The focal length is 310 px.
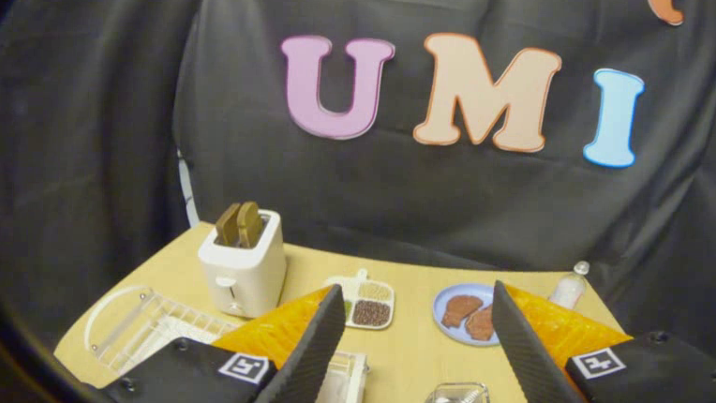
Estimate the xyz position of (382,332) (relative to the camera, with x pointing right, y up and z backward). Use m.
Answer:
(0.035, -0.292, -0.548)

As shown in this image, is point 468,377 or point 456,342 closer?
point 468,377

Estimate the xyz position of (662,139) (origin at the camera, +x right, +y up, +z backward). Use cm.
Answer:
(81.5, 17.4, -50.7)

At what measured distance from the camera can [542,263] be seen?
2.504ft

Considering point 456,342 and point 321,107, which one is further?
point 321,107

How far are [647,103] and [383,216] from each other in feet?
2.813

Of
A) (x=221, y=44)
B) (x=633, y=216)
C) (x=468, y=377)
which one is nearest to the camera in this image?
(x=468, y=377)

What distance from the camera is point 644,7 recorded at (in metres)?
0.381

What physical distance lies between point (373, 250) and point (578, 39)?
917 millimetres

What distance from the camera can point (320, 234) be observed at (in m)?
0.967

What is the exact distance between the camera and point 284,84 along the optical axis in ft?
2.568

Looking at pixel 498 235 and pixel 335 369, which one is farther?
pixel 498 235

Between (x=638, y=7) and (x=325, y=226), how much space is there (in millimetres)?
1227

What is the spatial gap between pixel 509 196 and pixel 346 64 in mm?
594

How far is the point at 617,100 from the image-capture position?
0.541 meters

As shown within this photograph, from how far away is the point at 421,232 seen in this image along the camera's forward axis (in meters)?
0.875

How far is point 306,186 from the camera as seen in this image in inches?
35.32

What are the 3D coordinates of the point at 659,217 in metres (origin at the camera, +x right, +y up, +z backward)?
(0.884, -0.092, -0.586)

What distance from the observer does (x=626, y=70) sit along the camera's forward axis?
0.499 m

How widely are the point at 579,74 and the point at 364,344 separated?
87.0cm

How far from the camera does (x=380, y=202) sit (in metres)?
0.866

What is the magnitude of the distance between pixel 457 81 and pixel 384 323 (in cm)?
65.2

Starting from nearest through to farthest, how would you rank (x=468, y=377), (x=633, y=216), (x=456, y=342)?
(x=468, y=377), (x=456, y=342), (x=633, y=216)
